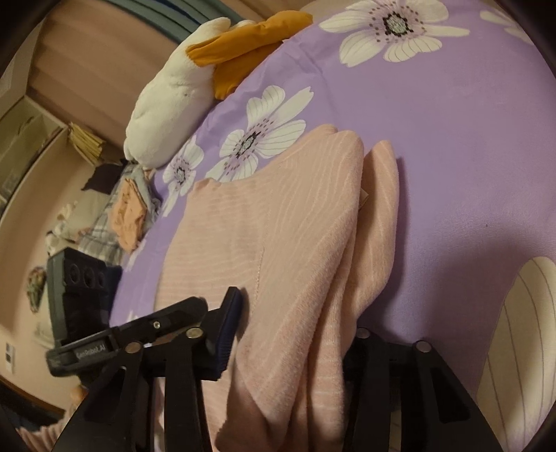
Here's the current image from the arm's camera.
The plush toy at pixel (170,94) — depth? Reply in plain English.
The plush toy at pixel (170,94) is at a depth of 0.356 m.
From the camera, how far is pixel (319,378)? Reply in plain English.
Pixel (319,378) is at a depth of 0.065 m.
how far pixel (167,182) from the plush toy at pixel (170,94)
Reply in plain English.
The straight-line distance between pixel (167,182) and the plush toy at pixel (170,94) is 0.285 m.
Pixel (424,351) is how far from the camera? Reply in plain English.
Pixel (424,351) is at a depth of 0.061 m.
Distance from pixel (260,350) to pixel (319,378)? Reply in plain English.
The distance from pixel (319,378) to pixel (260,350) is 0.025 m.
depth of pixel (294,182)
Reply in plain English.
From the lens, pixel (294,182) is about 0.128 m away.
